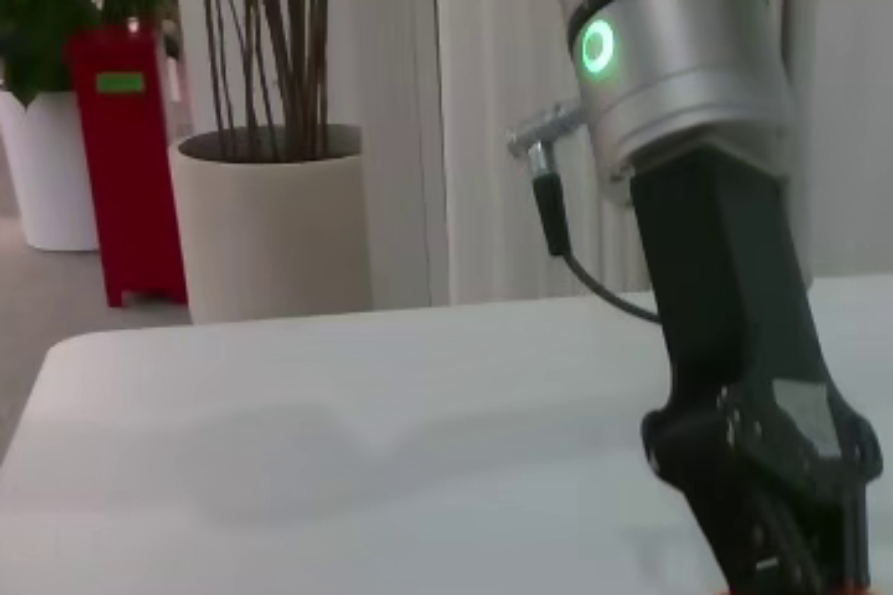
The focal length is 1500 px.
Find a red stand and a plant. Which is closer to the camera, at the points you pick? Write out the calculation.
Red stand: pixel (117, 75), depth ≈ 300.8 cm
Plant: pixel (266, 13), depth ≈ 231.3 cm
Compare the depths: 231.3 < 300.8
Closer: plant
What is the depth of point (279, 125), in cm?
251.8
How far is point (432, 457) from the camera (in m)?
0.625
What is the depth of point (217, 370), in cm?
73.5
